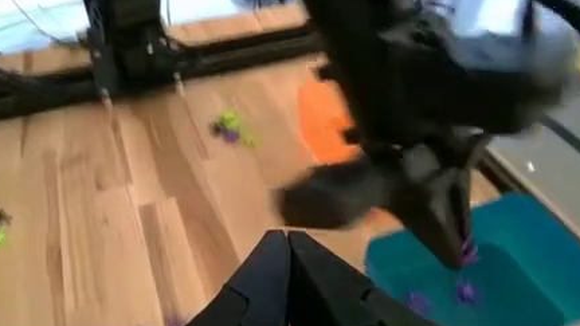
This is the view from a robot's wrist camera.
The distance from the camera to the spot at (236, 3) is 272.5 cm.
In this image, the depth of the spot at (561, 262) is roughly 41.7 cm.
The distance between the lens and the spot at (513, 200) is 44.7 cm.
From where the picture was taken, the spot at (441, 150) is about 27.0 cm away.
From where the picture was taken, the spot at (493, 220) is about 45.9 cm away.
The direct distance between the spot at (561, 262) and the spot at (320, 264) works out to 41.8 cm.
